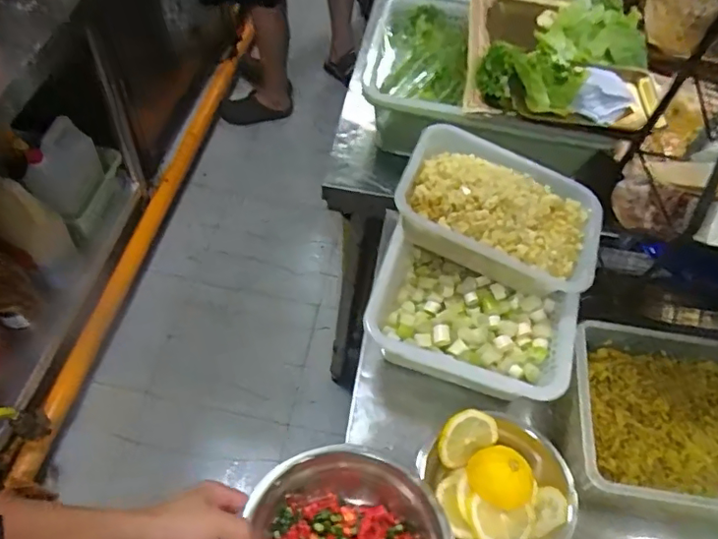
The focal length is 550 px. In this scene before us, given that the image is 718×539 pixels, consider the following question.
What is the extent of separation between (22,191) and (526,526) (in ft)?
4.003

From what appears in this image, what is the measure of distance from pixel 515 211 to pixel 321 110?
5.089 feet

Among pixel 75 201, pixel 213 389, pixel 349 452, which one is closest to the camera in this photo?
pixel 349 452

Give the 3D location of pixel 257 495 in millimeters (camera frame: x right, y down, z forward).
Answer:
(-97, 216, 496)

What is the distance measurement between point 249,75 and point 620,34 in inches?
61.58

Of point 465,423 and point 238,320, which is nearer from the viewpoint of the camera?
point 465,423

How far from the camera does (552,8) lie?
3.237ft

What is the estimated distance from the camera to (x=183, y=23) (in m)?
1.856

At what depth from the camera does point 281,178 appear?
1916 mm

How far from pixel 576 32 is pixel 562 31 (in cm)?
2.2

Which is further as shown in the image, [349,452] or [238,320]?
[238,320]

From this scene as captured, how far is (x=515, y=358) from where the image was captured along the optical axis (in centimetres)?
65.7

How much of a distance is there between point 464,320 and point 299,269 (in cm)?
115.4

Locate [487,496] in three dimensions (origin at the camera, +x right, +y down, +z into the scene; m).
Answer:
(0.139, 0.248, 0.582)

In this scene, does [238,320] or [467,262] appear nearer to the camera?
[467,262]

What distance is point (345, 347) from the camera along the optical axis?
140.8cm

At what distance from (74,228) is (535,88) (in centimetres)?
116.2

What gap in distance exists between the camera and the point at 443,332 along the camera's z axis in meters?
0.646

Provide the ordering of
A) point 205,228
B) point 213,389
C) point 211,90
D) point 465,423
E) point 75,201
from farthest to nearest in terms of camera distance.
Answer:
1. point 211,90
2. point 205,228
3. point 213,389
4. point 75,201
5. point 465,423

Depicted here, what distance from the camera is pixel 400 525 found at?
1.714 feet

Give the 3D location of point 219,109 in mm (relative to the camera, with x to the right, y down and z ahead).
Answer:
(-554, -620, 2198)

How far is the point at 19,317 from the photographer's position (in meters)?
1.224

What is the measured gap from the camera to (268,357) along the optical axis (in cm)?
160.1
